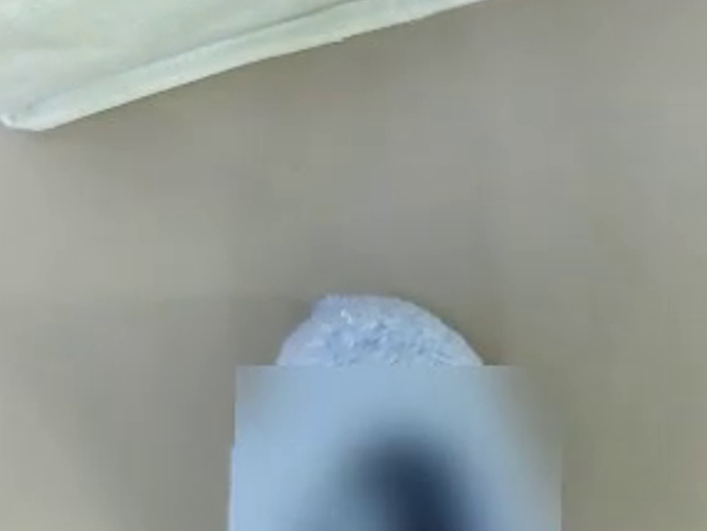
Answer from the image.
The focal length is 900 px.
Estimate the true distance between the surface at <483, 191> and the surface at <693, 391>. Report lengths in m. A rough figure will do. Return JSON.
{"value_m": 0.09}
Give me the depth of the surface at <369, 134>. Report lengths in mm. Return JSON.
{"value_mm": 277}
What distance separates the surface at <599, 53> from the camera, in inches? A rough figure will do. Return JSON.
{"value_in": 10}
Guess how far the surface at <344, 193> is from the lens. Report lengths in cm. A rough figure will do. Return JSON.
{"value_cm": 28}
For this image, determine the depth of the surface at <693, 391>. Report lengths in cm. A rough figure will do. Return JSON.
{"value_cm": 27}
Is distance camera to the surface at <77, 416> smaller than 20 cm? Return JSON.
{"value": false}
